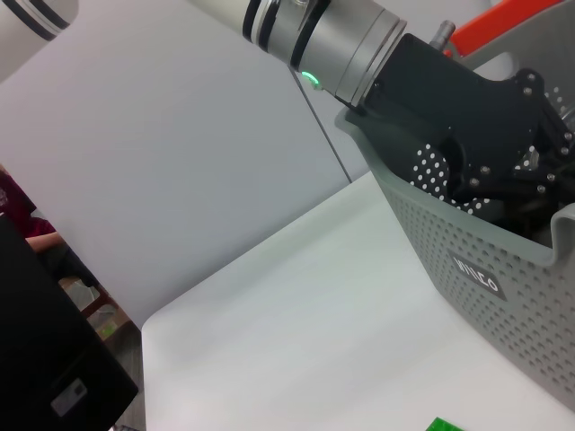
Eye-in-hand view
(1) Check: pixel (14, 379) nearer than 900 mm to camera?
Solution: Yes.
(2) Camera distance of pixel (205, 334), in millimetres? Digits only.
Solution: 660
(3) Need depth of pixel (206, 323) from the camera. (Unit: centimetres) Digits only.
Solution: 68.1
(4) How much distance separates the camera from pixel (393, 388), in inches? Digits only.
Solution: 17.1
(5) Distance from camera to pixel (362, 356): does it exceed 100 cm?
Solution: No.
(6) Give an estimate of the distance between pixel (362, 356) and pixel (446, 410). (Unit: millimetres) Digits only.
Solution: 106
